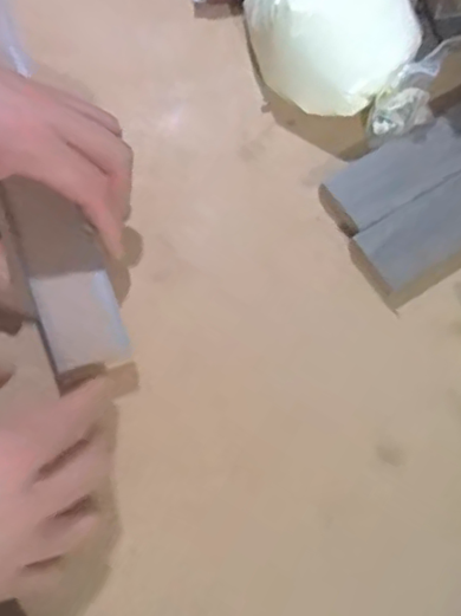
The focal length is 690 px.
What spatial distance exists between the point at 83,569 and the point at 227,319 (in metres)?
0.157

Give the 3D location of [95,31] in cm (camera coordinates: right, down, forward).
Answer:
(-9.0, -18.3, 47.8)

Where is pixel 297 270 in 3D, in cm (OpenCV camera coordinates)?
(4.0, -2.2, 41.6)

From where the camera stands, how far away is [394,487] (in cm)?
36.1

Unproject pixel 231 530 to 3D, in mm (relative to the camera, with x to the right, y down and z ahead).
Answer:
(0, 116, 354)

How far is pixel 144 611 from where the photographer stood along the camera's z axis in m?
0.336

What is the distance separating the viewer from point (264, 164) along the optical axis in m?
0.440

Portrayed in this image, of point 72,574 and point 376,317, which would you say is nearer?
point 72,574

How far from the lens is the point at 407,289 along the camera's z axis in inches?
15.99

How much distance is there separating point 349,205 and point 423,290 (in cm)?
6.7

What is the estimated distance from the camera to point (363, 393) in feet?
1.262

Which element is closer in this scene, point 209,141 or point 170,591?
point 170,591

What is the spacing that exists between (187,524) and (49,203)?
0.637 feet

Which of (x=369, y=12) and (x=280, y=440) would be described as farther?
(x=369, y=12)

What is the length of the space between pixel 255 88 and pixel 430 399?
0.752ft

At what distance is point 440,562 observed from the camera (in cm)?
34.6

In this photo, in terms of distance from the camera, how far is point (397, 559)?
346 mm

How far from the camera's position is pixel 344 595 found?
1.115 feet

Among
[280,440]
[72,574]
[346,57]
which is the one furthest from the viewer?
[346,57]

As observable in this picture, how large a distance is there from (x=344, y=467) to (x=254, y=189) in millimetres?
178

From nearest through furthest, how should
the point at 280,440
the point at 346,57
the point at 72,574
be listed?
the point at 72,574 → the point at 280,440 → the point at 346,57

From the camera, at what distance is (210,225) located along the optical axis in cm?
42.4

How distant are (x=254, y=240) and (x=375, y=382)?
0.367 feet
